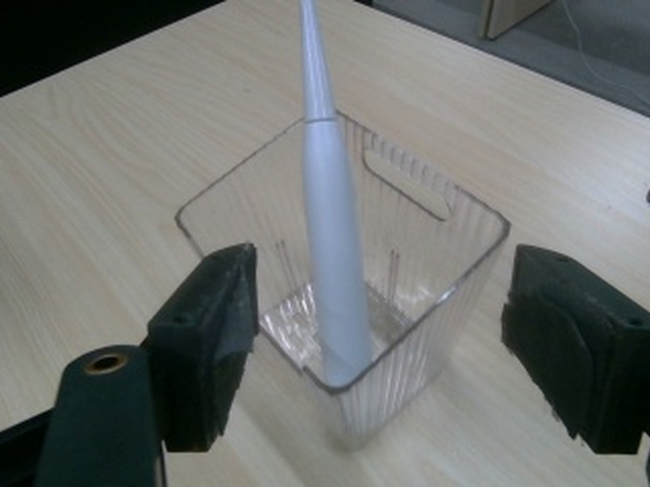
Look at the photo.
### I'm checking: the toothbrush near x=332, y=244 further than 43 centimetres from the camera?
nope

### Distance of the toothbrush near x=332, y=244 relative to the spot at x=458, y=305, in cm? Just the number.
5.9

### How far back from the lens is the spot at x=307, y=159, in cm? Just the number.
19.3

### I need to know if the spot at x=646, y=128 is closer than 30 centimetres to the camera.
nope

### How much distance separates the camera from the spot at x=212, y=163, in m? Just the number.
0.372

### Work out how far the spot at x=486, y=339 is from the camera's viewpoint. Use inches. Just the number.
10.1

